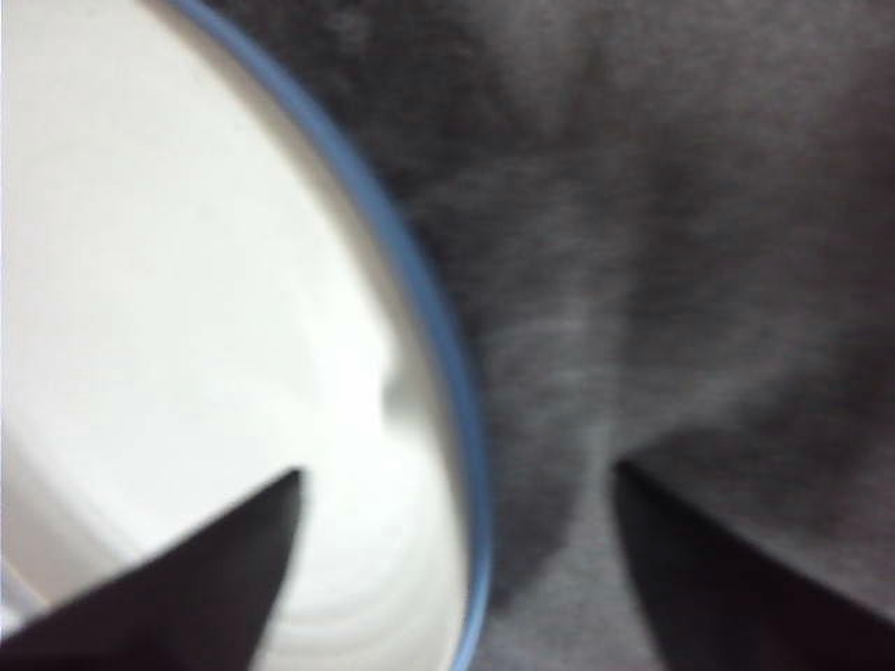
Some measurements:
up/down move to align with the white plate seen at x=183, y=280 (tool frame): Up 30 millimetres.
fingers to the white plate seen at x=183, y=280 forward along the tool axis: 41 millimetres.
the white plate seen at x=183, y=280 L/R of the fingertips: Left.
